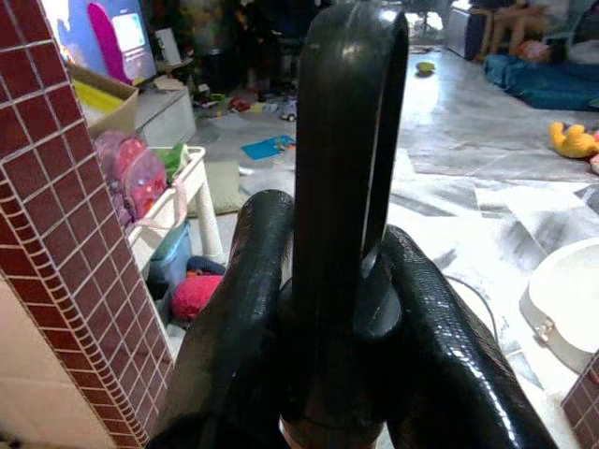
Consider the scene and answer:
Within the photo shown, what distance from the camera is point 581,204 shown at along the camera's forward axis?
4.720ft

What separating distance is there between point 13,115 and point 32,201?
10.2cm

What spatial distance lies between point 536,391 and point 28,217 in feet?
3.384

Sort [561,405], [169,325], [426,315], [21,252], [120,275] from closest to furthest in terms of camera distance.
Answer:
1. [426,315]
2. [21,252]
3. [120,275]
4. [561,405]
5. [169,325]

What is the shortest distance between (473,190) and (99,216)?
1.409 meters

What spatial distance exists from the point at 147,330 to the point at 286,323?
774 mm

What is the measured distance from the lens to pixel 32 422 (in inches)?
29.76

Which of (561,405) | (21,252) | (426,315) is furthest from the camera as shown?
(561,405)

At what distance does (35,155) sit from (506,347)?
1.052 meters

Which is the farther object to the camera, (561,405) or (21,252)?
(561,405)

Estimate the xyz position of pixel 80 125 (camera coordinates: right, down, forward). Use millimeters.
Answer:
(-325, -145, 555)

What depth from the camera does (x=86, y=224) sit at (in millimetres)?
568

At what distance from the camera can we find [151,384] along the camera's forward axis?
2.474ft

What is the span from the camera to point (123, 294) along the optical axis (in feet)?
2.183

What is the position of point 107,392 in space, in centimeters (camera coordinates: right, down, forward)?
(-32.6, 28.2, 63.5)

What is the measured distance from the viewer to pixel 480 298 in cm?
108.3

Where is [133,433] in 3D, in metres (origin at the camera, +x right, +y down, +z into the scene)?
(-0.314, 0.391, 0.708)

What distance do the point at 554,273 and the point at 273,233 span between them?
1187 millimetres

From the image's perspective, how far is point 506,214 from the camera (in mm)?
1410

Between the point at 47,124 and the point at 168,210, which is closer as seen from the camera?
the point at 47,124

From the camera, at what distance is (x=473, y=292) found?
3.632 ft

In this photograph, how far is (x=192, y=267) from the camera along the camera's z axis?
1183mm

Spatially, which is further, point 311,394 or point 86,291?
point 86,291
